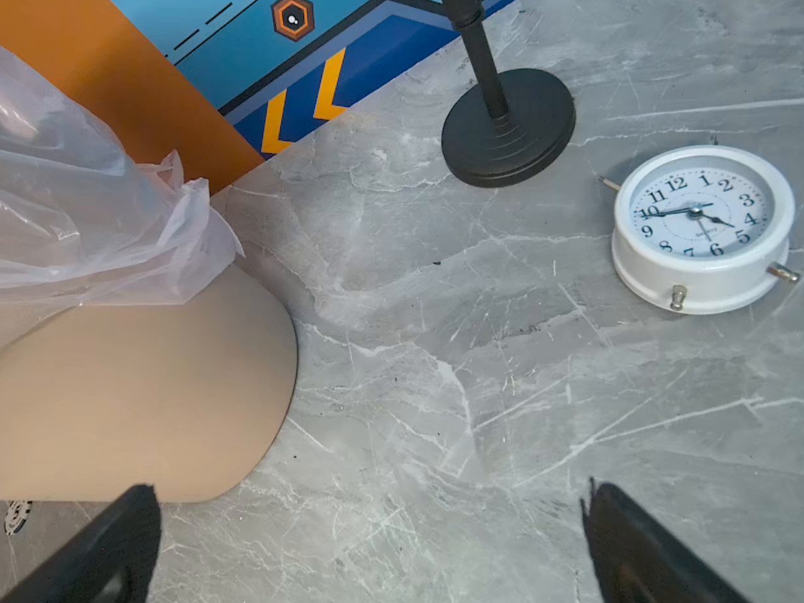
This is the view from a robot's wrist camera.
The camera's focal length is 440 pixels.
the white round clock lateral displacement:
Right 20 cm
